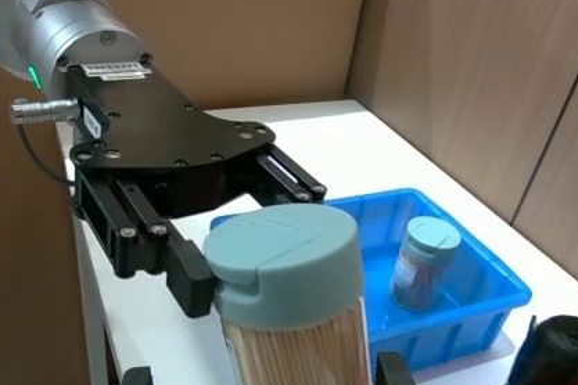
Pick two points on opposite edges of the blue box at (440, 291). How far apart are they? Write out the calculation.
Real size ≈ 17.7 cm
Edge pixels: (412, 190), (459, 357)
Apparent size = √((459 − 412)² + (357 − 190)²) = 173 px
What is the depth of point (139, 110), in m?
0.235
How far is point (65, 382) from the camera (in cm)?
104.6
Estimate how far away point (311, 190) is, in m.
0.220
